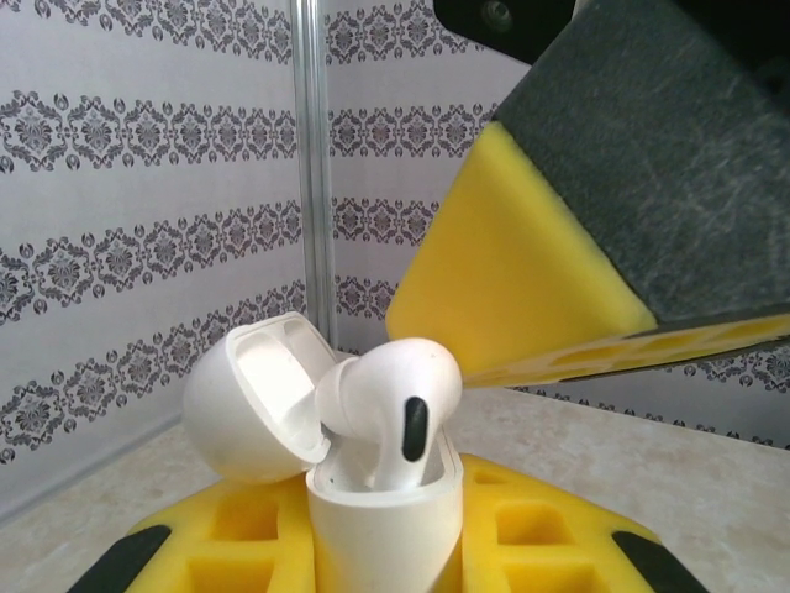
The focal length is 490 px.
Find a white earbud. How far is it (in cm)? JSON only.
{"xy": [390, 395], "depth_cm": 6.3}
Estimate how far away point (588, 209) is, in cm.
6.2
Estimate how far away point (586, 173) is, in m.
0.064
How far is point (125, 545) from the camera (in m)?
0.060
